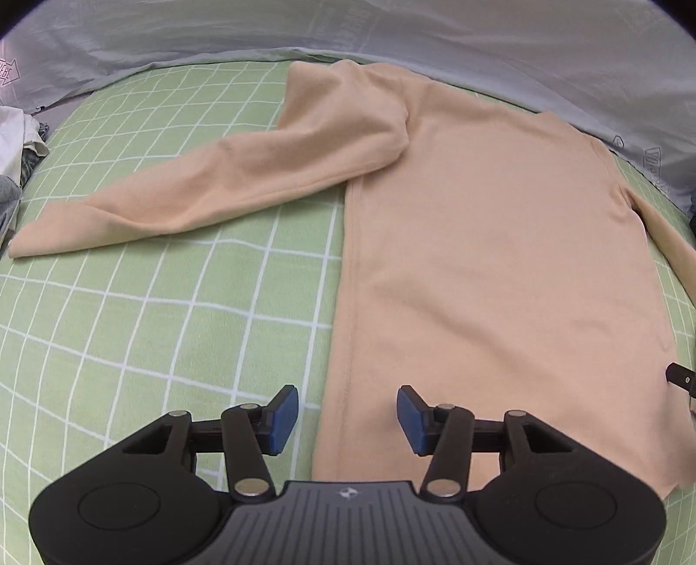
[INFO] the spot at (543,343) depth value: 19.4 centimeters
[INFO] range to the spot at (261,234): 20.9 centimeters
[INFO] the spot at (86,370) camera distance: 15.8 centimeters
[INFO] measured distance the spot at (543,343) to the spot at (154,217): 29.4 centimeters
[INFO] the spot at (86,370) to the spot at (261,234) dist: 15.2 centimeters
[INFO] depth to the spot at (542,95): 33.2 centimeters
[INFO] lens-to-spot at (154,217) distance: 20.4 centimeters
